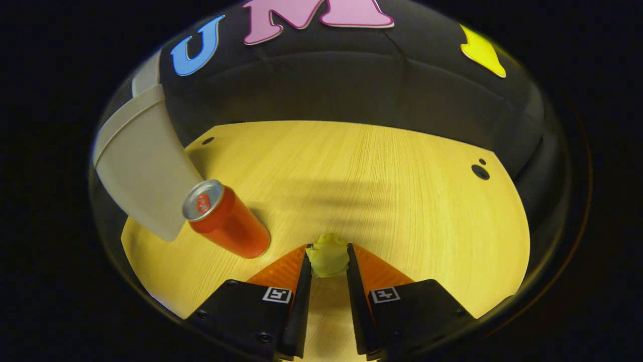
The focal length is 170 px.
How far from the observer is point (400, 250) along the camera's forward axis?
0.557 ft

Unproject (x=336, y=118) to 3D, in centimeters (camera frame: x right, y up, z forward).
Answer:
(3.4, 21.6, 41.1)

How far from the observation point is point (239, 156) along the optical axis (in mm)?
341

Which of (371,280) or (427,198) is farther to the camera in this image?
(427,198)

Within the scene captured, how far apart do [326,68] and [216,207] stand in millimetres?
378

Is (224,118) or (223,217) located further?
(224,118)

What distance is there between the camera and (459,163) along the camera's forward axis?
0.27 m

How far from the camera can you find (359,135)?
1.178 feet

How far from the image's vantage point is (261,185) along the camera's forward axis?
266 mm

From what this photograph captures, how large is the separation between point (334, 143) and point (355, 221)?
210 millimetres

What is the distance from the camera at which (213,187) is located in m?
0.12

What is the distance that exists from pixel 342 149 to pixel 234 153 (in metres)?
0.27

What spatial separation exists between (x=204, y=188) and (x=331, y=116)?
389 mm

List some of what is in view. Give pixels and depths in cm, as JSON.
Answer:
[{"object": "pale wooden tabletop", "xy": [382, 191], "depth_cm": 23.9}, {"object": "black cloth backdrop", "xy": [351, 86], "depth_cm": 30.6}]

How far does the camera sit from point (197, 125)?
467 mm

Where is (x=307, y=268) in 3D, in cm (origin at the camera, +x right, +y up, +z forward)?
(-1.3, -6.9, 10.5)

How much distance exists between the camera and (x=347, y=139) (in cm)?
35.0

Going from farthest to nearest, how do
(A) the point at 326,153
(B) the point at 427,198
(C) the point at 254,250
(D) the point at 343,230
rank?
1. (A) the point at 326,153
2. (B) the point at 427,198
3. (D) the point at 343,230
4. (C) the point at 254,250
